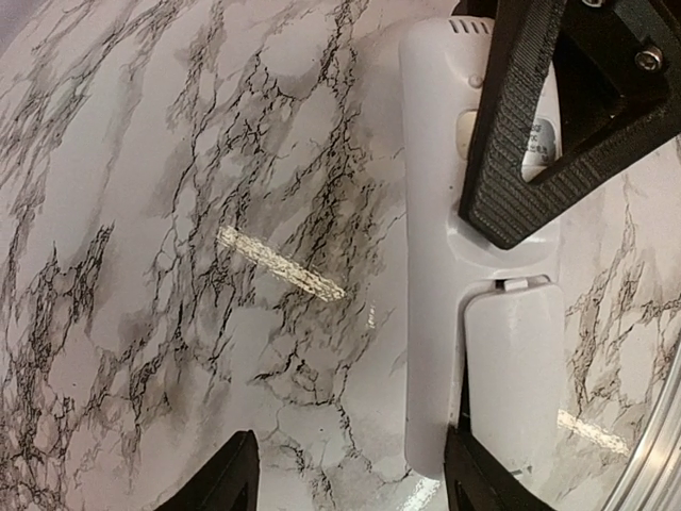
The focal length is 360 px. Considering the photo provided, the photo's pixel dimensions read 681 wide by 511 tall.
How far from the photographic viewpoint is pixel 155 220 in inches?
7.73

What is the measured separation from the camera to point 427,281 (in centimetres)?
8.7

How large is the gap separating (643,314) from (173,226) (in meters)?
0.31

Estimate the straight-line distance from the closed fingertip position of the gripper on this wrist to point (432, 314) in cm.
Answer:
4.5

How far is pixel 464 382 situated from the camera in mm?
88

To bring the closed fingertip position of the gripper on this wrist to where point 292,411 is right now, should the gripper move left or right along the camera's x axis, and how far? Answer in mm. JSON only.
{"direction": "left", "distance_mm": 31}

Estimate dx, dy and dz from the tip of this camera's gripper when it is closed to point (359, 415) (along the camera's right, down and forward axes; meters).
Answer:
(0.005, 0.028, 0.087)

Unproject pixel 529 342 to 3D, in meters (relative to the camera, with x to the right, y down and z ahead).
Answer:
(0.046, 0.020, 0.081)

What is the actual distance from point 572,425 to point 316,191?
0.21 m

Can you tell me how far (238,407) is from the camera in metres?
0.18

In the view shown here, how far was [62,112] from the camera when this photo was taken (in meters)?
0.21

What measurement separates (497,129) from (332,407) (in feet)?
0.52

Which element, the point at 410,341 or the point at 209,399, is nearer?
the point at 410,341

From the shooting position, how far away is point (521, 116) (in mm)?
65

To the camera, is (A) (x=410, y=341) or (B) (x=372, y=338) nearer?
(A) (x=410, y=341)

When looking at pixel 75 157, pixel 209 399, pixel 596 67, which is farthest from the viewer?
pixel 75 157

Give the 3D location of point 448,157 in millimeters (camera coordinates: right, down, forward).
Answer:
(23, -24, 78)

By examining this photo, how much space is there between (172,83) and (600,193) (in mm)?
301

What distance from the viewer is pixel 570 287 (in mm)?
187

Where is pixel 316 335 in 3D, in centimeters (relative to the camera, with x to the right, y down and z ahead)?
(-1.6, 3.8, 18.6)

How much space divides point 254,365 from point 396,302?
8.3 cm

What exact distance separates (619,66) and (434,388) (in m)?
0.10

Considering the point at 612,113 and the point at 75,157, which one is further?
the point at 75,157

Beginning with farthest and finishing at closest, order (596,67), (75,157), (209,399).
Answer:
(75,157), (209,399), (596,67)

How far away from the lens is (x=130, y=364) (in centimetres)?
18.5

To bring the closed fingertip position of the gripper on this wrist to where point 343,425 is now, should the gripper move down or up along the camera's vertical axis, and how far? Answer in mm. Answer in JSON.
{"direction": "down", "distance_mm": 33}

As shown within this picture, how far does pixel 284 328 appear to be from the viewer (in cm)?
18.7
